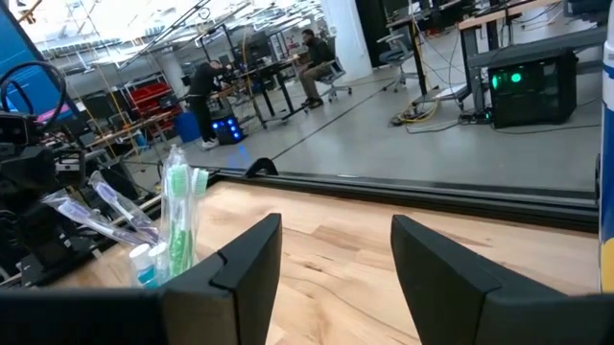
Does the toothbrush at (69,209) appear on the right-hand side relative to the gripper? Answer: No
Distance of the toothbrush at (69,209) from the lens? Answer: It's 0.369 m away.
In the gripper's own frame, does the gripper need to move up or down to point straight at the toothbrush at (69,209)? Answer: Move the gripper down.
